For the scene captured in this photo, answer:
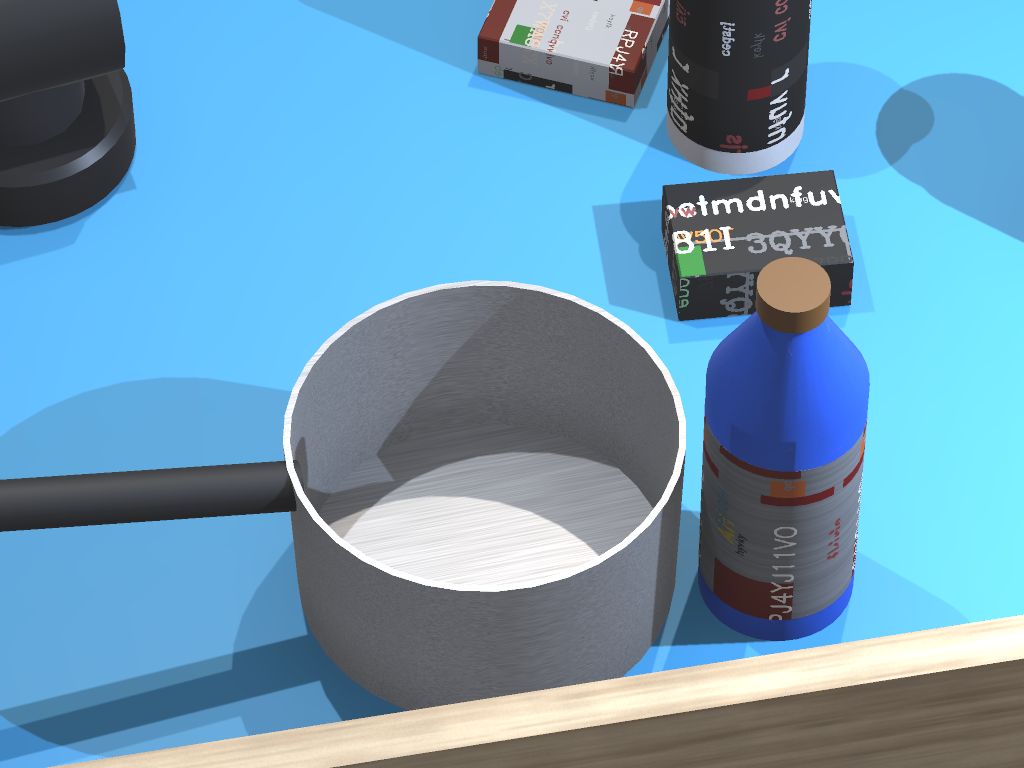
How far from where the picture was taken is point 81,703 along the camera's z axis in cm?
203.8

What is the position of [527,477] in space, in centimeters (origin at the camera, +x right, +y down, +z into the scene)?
(0.7, 4.1, 211.1)

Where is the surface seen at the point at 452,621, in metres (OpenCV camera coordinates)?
(-0.025, 0.098, 1.974)

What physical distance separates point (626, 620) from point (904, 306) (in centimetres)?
25.1

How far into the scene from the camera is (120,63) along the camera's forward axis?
2.17 metres

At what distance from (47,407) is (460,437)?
0.613 feet

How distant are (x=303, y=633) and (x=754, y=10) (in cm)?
35.2

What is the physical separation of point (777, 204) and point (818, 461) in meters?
0.24

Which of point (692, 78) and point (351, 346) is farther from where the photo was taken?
point (692, 78)

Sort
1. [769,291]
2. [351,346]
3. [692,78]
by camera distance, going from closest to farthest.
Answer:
[769,291] < [351,346] < [692,78]

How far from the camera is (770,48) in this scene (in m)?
2.17

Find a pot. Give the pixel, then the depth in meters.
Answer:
[452, 491], 2.107 meters

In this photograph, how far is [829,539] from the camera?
2.01 metres

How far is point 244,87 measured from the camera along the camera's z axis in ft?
7.45

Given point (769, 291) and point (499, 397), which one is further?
point (499, 397)

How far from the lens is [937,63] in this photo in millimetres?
2279

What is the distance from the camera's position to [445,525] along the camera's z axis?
2.09 metres

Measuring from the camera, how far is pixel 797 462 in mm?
1965
